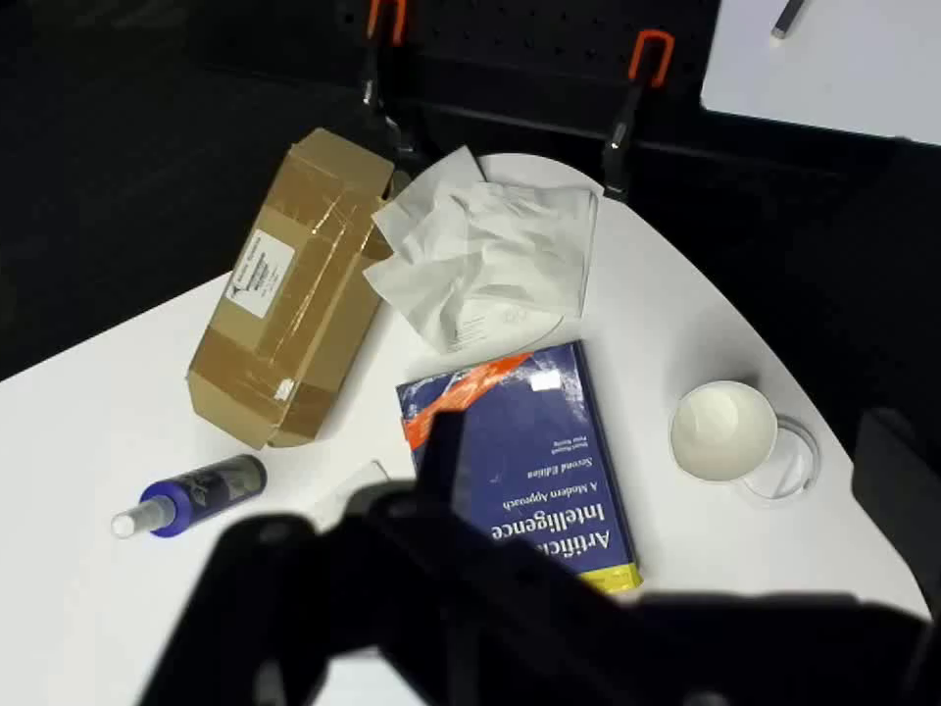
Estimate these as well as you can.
Width-wise, the bottle comes in at forty-six millimetres.
